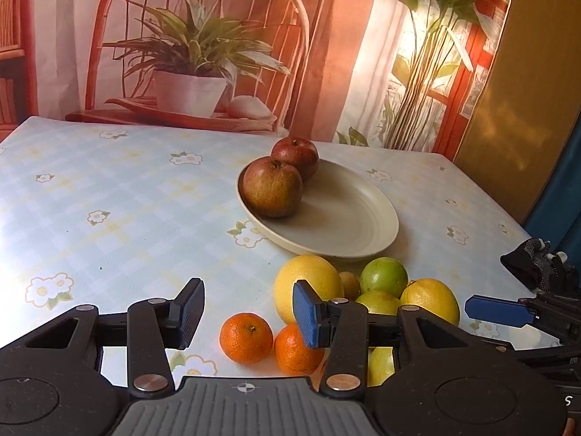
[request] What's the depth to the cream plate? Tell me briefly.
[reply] The camera is 15.0in from the cream plate.
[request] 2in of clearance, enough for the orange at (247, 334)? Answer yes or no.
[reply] yes
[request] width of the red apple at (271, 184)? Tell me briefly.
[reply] The red apple at (271, 184): about 2.6in.
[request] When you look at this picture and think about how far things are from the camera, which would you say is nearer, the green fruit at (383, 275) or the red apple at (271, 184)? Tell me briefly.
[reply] It's the green fruit.
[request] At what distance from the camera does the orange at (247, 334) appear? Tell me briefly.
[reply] The orange at (247, 334) sits about 8.3in away.
